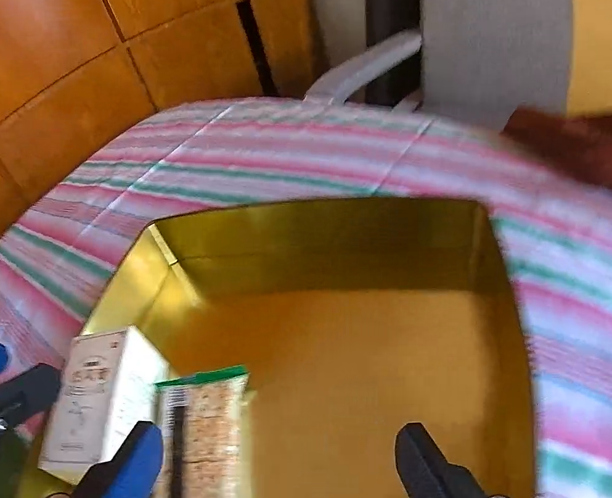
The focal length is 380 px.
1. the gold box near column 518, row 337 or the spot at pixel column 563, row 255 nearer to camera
the gold box near column 518, row 337
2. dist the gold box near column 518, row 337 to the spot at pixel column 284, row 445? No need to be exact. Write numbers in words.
fourteen centimetres
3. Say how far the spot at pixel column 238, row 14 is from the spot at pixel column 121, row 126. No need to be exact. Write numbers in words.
fifty centimetres
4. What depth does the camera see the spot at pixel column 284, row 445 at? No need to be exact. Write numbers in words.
twenty centimetres
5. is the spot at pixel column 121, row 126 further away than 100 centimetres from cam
no
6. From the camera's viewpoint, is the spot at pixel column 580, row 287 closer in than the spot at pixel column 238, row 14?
yes
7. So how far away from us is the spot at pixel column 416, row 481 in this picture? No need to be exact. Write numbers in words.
nine centimetres
